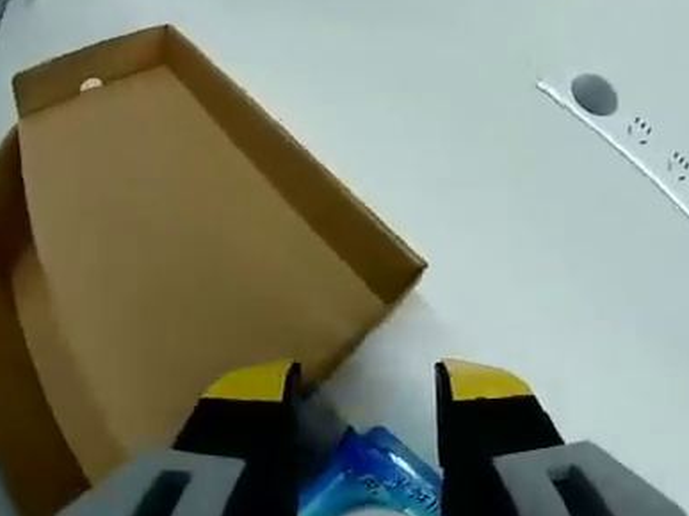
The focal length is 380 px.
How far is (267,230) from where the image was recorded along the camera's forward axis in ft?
0.693

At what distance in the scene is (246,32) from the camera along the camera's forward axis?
29.4cm

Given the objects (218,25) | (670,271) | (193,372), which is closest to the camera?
(193,372)

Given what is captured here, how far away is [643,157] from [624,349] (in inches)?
5.29

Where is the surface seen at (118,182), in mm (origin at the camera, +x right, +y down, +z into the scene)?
(-144, -42, 204)

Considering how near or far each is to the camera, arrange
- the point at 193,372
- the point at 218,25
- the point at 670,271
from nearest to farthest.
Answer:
1. the point at 193,372
2. the point at 670,271
3. the point at 218,25

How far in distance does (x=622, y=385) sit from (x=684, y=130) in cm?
20.1

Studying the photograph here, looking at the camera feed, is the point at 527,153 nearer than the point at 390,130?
Yes

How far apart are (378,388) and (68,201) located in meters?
0.214

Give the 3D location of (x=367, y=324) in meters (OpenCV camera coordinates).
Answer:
(0.012, 0.034, 0.191)

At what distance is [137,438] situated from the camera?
0.128 m

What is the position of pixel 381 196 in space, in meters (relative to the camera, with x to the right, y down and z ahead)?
(0.023, -0.038, 0.227)

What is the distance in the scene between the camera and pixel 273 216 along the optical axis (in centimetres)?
21.7

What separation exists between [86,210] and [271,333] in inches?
5.27

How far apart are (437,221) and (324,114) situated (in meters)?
0.111

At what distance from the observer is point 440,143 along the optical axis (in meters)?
0.228

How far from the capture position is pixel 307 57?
26.9 centimetres

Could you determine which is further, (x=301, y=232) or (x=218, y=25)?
(x=218, y=25)

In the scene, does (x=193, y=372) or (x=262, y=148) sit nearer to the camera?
(x=193, y=372)

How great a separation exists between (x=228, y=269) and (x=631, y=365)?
0.238 metres

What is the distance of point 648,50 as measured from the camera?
0.210 metres

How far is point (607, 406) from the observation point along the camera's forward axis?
0.167 m

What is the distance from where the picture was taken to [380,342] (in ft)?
0.675
